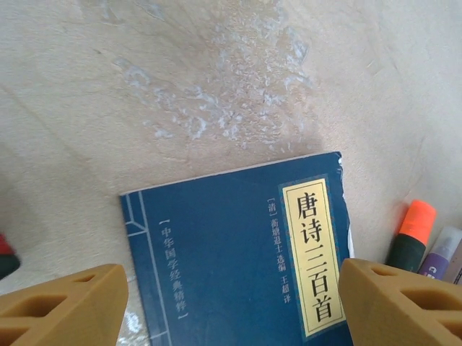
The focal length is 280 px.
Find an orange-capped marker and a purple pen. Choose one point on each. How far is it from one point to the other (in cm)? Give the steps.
Orange-capped marker: pixel (413, 229), depth ≈ 22.3 cm
Purple pen: pixel (442, 249), depth ≈ 25.2 cm
Offset across the image ≈ 5.2 cm
Depth offset = 25.2 − 22.3 = 2.9 cm
Total distance = √(offset across the image² + depth offset²) = √(5.2² + 2.9²) = 6.0 cm
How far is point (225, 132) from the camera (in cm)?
16.0
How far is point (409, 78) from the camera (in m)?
0.248
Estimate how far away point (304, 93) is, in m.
0.189
